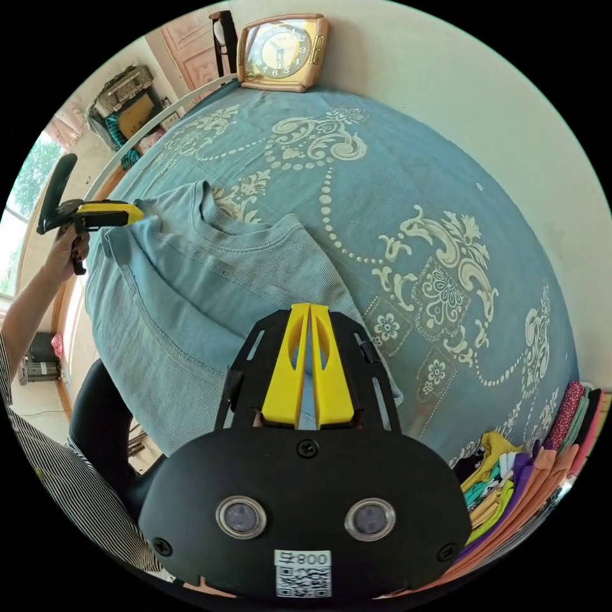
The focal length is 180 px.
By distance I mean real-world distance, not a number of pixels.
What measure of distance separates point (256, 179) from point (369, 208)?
0.237m

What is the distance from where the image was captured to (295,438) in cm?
4.8

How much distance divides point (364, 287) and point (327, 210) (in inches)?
6.02

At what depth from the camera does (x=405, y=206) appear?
0.922 feet

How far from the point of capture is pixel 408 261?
273mm

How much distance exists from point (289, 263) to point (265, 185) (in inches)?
7.50

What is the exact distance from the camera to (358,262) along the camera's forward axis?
27.7 cm

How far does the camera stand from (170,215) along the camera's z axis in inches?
11.55

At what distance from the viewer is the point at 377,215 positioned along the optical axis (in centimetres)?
28.3

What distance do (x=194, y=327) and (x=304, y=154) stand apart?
41.5 centimetres

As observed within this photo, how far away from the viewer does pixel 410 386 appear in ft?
0.822

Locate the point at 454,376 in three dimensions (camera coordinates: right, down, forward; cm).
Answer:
(26.5, 11.6, 24.7)

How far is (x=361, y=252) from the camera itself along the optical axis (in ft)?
0.914

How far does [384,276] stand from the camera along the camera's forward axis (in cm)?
27.3

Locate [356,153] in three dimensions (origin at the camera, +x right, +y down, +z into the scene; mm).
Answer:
(106, -354, 298)

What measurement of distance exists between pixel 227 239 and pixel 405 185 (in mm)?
367

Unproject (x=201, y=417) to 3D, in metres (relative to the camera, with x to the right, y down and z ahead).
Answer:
(-0.176, 0.171, 0.232)

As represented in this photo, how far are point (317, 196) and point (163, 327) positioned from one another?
36.6cm
